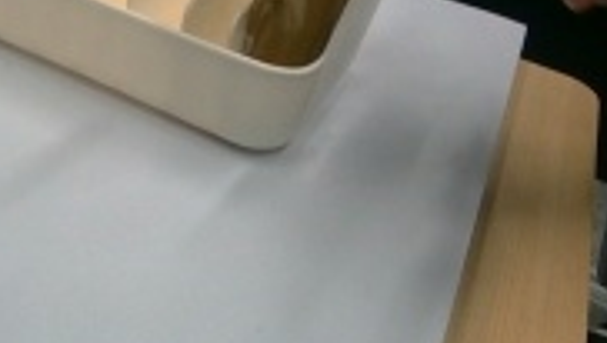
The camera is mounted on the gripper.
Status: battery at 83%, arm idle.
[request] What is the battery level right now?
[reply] The battery is at 83%.
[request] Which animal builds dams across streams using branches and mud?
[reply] The beaver
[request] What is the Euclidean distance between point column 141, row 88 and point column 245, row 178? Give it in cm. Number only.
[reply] 6.4
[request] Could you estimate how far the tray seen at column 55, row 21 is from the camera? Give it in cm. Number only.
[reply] 32.0
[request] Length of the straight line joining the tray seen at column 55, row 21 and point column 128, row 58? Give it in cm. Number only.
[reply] 4.0
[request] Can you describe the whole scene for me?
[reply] A cream container with rounded corners sits on a pale grey-white surface, with a few things partly visible inside it. A light wooden surface shows along the right side, and the background beyond it is dark.
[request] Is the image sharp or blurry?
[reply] Somewhat blurry
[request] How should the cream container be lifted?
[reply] Keep it level and grip its sides
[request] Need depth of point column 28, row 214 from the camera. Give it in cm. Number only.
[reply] 26.3
